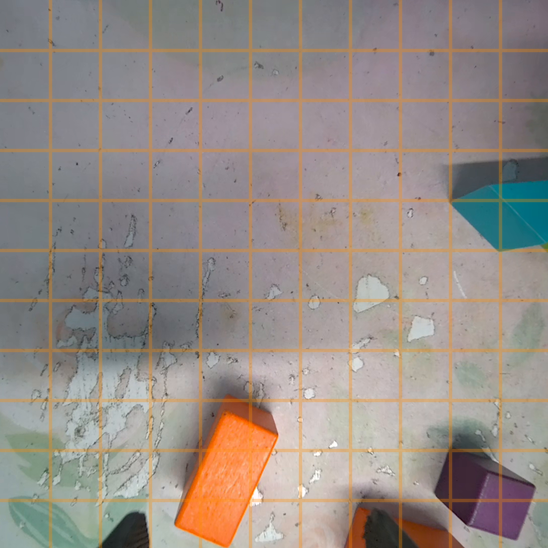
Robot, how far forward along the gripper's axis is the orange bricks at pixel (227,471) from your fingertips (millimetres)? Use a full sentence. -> The remaining forward travel before the fingers are even with the orange bricks at pixel (227,471) is 49 mm.
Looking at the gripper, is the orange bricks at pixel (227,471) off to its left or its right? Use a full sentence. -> Measured against the claw, the orange bricks at pixel (227,471) lie left.
